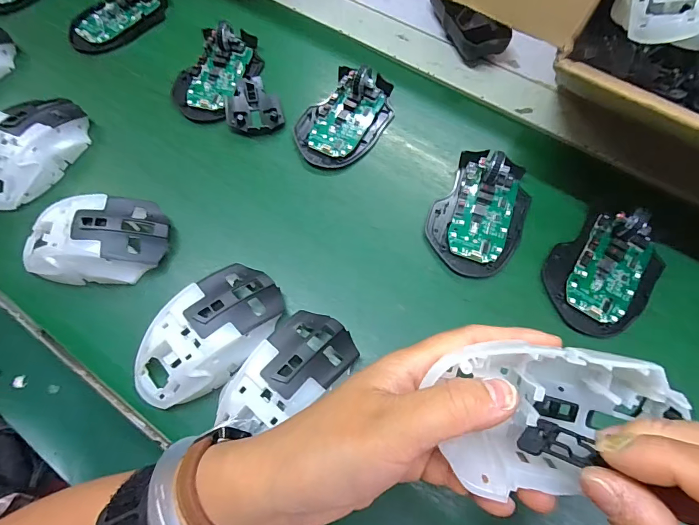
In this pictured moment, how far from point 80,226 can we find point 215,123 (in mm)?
153

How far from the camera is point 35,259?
289 millimetres

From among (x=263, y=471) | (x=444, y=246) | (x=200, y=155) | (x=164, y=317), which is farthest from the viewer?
(x=200, y=155)

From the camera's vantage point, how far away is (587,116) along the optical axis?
1.233 feet

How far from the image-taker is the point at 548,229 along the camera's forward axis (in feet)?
1.057

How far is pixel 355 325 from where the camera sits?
288 millimetres

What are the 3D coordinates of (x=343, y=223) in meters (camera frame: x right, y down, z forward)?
(-0.005, -0.033, 0.326)

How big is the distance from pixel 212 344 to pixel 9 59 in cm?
38.7

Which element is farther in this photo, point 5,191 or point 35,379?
point 5,191

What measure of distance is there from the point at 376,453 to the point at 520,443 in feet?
0.231

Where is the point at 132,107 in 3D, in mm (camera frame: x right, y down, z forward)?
(-207, -147, 367)

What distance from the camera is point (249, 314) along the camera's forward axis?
0.268 m

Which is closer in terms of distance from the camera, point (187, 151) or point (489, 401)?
point (489, 401)

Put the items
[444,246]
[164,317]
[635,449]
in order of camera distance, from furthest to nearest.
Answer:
[444,246]
[164,317]
[635,449]

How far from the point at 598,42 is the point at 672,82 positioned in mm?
58

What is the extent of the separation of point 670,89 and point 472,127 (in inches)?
5.70

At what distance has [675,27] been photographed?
23.9 cm

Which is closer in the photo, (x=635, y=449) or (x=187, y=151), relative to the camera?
(x=635, y=449)

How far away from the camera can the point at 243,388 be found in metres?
0.243

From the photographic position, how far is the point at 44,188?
330 millimetres

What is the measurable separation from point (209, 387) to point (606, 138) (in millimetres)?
406

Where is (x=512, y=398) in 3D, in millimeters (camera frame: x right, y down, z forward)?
(64, 54, 152)

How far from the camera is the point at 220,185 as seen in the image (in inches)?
13.49
